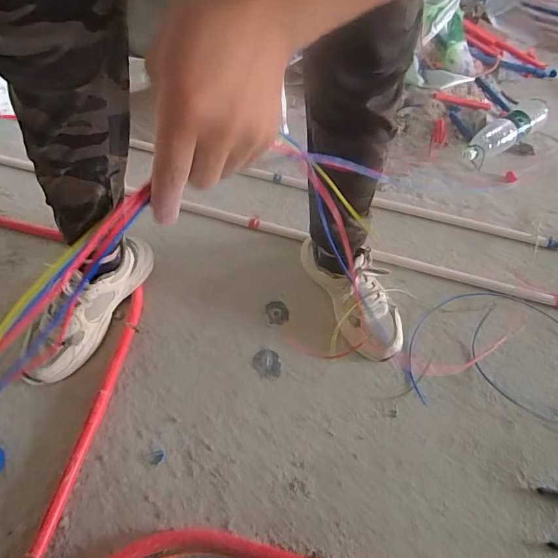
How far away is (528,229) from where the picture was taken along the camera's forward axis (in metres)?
0.959

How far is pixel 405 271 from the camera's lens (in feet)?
2.840

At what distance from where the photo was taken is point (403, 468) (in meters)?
0.635

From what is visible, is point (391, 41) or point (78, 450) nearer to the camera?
point (391, 41)

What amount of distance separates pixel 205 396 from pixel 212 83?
562 millimetres

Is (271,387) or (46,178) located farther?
(271,387)

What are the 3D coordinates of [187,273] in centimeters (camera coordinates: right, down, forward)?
(-18.6, -1.2, 82.7)

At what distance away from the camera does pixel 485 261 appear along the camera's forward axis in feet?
2.953

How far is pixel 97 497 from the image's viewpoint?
1.946ft

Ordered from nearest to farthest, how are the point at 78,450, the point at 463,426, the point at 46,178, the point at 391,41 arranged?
the point at 391,41, the point at 46,178, the point at 78,450, the point at 463,426

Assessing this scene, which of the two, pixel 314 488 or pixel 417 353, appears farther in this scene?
pixel 417 353

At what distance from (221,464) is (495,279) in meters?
0.680

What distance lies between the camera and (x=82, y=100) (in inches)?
19.10

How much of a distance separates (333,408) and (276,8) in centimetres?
59.9

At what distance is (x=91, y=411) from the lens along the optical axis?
0.640 m

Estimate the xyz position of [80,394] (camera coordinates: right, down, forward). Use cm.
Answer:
(-32.9, 19.2, 68.7)

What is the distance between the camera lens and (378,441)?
2.149ft

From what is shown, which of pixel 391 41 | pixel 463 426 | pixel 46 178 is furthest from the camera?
pixel 463 426

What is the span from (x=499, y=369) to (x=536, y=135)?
2.969 ft

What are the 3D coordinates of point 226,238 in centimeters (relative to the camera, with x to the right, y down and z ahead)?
(-11.6, -9.1, 88.9)

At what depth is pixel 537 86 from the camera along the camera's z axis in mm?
1445

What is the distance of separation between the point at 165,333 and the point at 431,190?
0.754m

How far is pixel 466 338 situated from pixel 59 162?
747 mm
